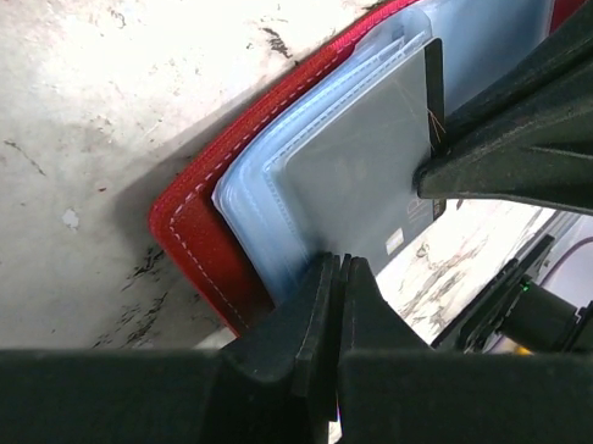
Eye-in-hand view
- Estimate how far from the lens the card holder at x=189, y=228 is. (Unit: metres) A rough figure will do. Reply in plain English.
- The distance between the camera and the card holder at x=189, y=228 comes out to 0.10 m.
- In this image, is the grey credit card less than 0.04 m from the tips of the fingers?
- yes
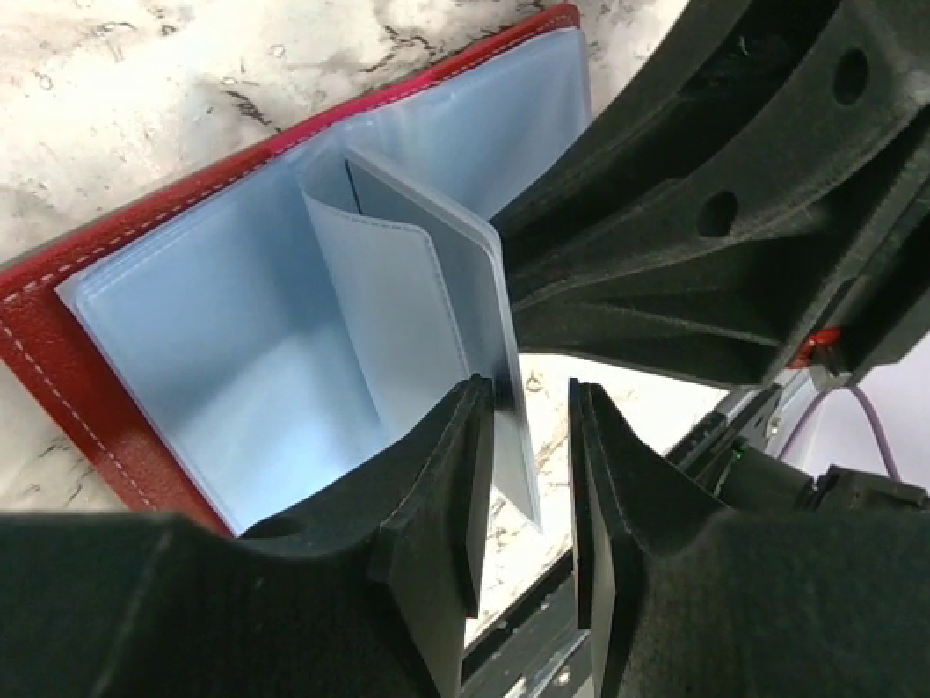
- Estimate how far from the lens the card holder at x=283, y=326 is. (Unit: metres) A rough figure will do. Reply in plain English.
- The distance between the camera and the card holder at x=283, y=326 comes out to 0.15 m.
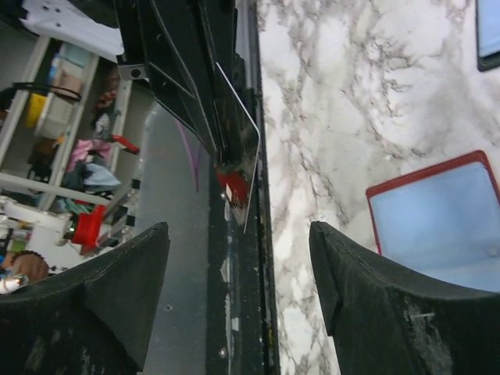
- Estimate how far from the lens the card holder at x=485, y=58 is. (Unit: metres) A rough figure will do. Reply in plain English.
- The distance between the camera and the card holder at x=485, y=58 comes out to 0.26 m.
